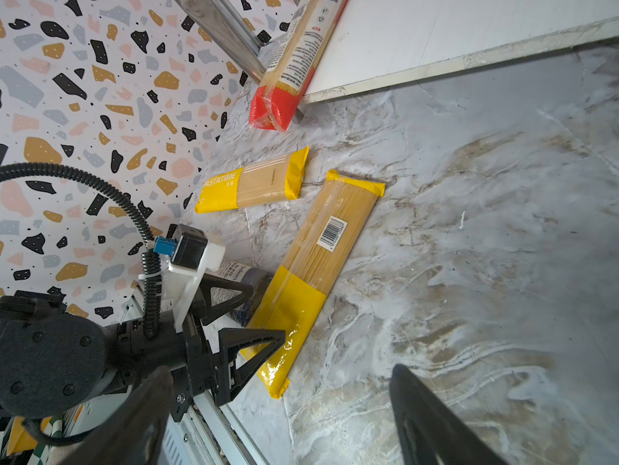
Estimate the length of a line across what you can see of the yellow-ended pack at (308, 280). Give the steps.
Physical size ~ 7.4 cm
Edges: (279, 266), (329, 291)
Apparent size = sqrt((329 - 279)**2 + (291 - 266)**2) = 56 px
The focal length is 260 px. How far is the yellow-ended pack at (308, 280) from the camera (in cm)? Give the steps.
Depth = focal length * physical size / apparent size = 260 * 7.4 / 56 = 34.4 cm
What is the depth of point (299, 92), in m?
0.39
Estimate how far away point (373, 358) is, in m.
0.26
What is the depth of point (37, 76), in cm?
53.1
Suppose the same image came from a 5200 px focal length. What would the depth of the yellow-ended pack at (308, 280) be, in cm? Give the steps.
Depth = focal length * physical size / apparent size = 5200 * 7.4 / 56 = 687.1 cm
